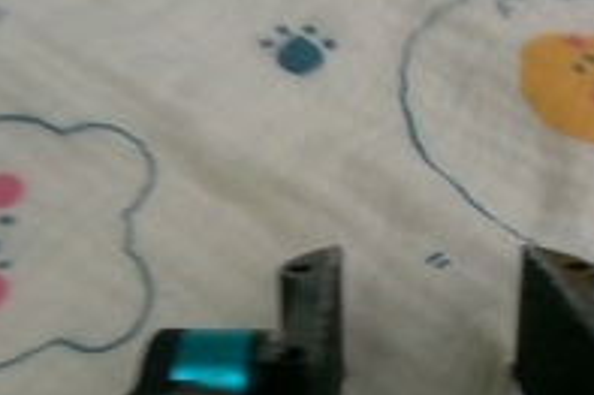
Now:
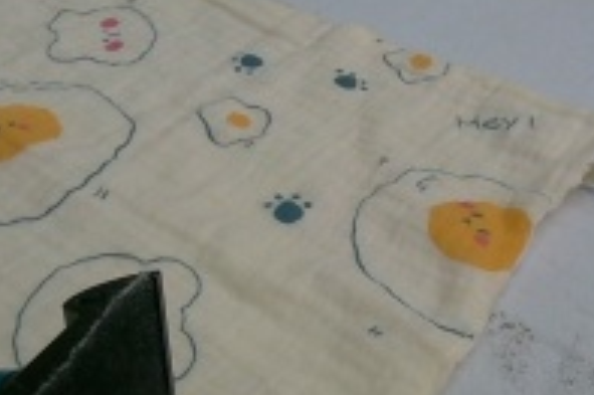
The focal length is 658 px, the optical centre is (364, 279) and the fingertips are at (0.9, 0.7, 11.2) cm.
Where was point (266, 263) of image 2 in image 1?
[264, 139]
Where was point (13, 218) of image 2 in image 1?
out of view
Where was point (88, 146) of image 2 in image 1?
out of view
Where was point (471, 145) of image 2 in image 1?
out of view
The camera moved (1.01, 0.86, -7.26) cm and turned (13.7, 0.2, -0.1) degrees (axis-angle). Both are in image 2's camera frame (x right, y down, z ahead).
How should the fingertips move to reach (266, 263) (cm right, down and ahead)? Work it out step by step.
In image 1: (264, 139)
Lens distortion: small
With the camera's turn undone = (264, 139) rotated by (-13.7, -0.2, 0.1) degrees = (264, 298)
Parallax in y = 298 − 263 = 35 px
Pixels from centre = 298 − 279 = 19 px
Depth = (focal length × move down − pixels from centre × move ahead) ÷ parallax = (658 × 0.86 − 19 × (-7.26)) ÷ 35 = (565.88 − (-137.94)) ÷ 35 = 703.82 ÷ 35 = 20.1 cm
Right of the camera = (x − centre x) × depth ÷ focal length = (266 − 364) × 20.1 ÷ 658 = -3.0 cm
Down from the camera = (y − centre y) × depth ÷ focal length = (263 − 279) × 20.1 ÷ 658 = -0.5 cm
Offset = (right, down, depth) − fingertips = (-3.0, -0.5, 20.1) − (0.9, 0.7, 11.2) = (-3.9, -1.2, 8.9) cm
Is that point where the fingertips would close? no
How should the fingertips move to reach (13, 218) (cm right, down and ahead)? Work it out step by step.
In image 1: out of view, so can't triangulate
Depth ≈ 21.4 cm
Right of the camera = (x − centre x) × depth ÷ focal length = (13 − 364) × 21.4 ÷ 658 = -11.4 cm
Down from the camera = (y − centre y) × depth ÷ focal length = (218 − 279) × 21.4 ÷ 658 = -2.0 cm
Offset = (right, down, depth) − fingertips = (-11.4, -2.0, 21.4) − (0.9, 0.7, 11.2) = (-12.3, -2.7, 10.2) cm
Is that point where the fingertips would close? no
